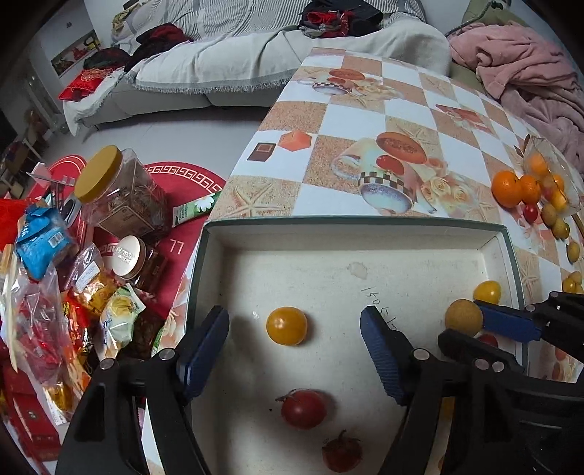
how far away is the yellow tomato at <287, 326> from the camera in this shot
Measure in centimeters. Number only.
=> 11.2
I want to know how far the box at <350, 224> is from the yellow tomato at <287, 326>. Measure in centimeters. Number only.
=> 6.4
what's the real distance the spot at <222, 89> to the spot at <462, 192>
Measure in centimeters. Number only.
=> 97.0
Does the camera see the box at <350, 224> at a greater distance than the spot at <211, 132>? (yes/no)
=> No
